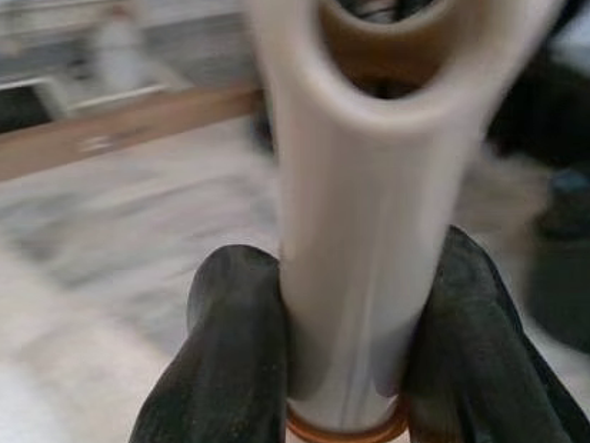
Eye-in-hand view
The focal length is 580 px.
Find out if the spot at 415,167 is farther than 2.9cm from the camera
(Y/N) Y
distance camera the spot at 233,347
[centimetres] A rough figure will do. 7cm
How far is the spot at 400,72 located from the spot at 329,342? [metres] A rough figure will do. 0.04m
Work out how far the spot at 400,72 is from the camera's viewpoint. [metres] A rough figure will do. 0.07m
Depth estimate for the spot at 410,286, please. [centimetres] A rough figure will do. 7cm
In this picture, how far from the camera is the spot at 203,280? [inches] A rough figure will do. 4in
